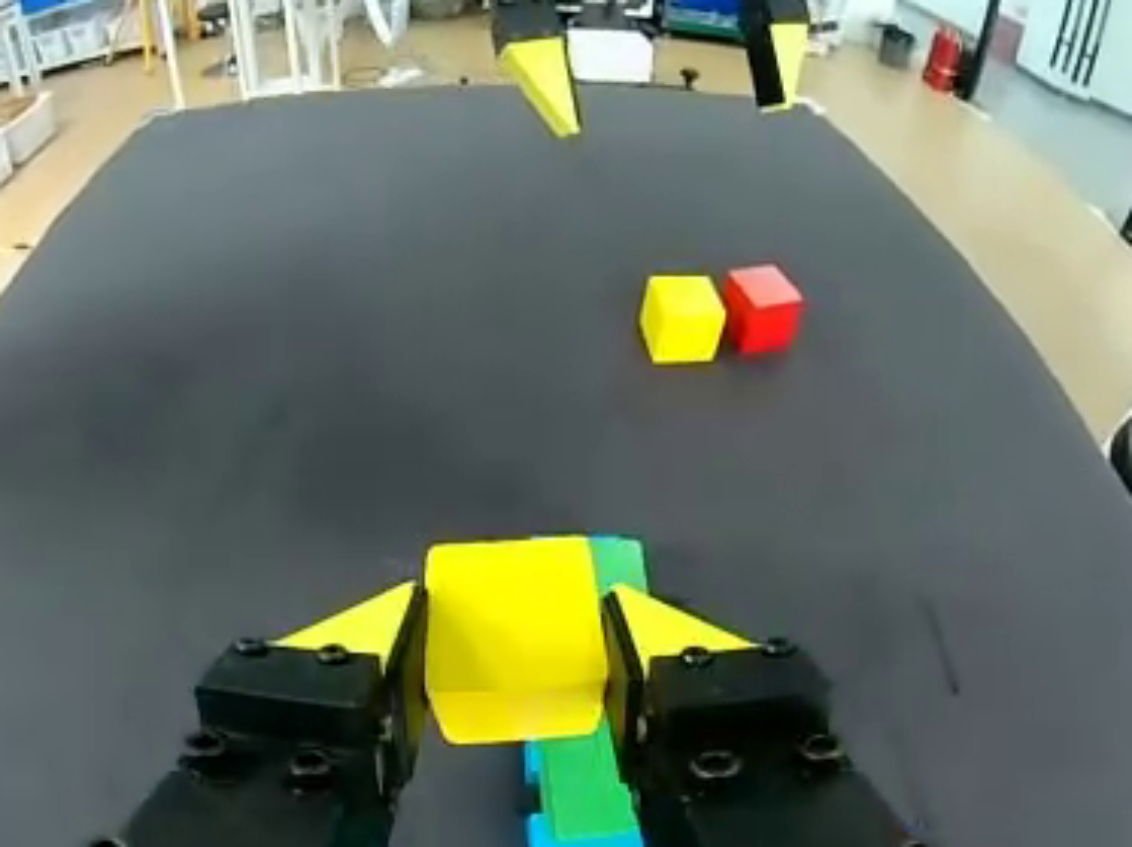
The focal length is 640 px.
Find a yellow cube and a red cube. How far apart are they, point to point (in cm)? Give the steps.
Yellow cube: pixel (684, 314), depth ≈ 28.7 cm
Red cube: pixel (766, 305), depth ≈ 29.3 cm
Offset in the image plane ≈ 4.3 cm
Depth offset = 29.3 − 28.7 = 0.6 cm
Straight-line distance = √(offset in the image plane² + depth offset²) = √(4.3² + 0.6²) = 4.3 cm
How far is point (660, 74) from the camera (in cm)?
300.0
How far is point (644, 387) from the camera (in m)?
0.29
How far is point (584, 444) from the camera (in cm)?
26.4
